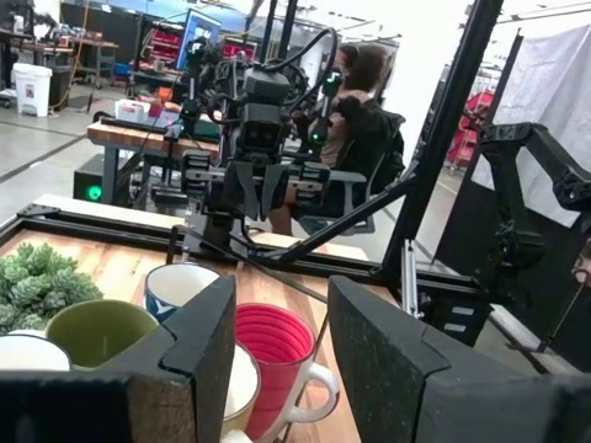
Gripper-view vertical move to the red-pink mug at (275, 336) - down
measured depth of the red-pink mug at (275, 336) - 385 mm
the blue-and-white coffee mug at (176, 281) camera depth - 406 mm
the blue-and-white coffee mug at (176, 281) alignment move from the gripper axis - left: 87 mm; down: 137 mm
